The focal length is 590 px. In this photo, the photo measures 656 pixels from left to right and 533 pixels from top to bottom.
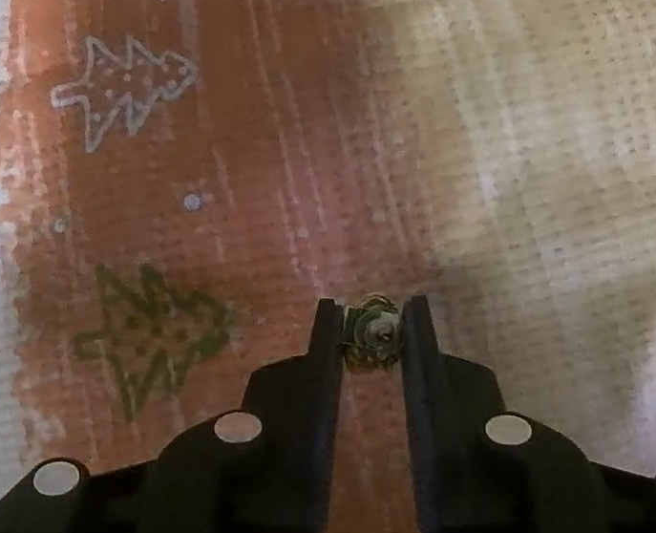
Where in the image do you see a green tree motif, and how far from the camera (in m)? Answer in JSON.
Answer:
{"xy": [155, 335], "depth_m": 0.141}

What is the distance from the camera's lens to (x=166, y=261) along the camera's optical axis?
0.468 ft

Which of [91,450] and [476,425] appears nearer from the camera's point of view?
[476,425]

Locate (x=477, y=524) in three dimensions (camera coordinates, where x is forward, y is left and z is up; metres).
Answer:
(0.067, -0.018, -0.033)

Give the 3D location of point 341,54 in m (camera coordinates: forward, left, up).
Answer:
(0.147, -0.003, 0.055)

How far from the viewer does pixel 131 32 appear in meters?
0.151

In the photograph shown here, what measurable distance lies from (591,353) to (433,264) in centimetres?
4.6

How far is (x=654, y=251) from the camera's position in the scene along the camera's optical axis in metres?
0.135

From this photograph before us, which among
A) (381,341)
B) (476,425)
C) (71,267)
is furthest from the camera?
(71,267)

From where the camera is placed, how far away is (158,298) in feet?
0.465

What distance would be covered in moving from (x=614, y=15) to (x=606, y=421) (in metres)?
0.111

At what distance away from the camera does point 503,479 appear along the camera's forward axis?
0.240ft

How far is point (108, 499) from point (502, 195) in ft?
0.365

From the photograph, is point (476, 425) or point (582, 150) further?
point (582, 150)

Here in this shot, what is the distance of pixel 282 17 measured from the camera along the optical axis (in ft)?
0.491

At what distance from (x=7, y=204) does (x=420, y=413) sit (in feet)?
0.414

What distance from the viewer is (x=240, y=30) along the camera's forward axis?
0.492ft

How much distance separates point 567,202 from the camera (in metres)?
0.138
